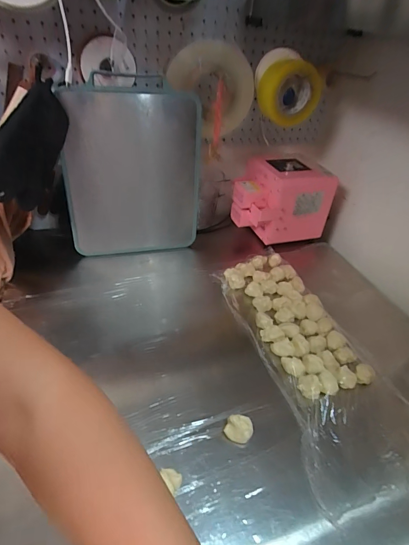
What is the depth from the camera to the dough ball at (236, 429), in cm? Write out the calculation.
Opposite edges: (223, 430), (253, 430)
Real span across the view ~ 4.4 cm
Span in pixels = 253 - 223 = 30 px
Focal length ~ 340 px
Distance = focal length * real span / span in pixels = 340 * 4.4 / 30 = 49.9 cm
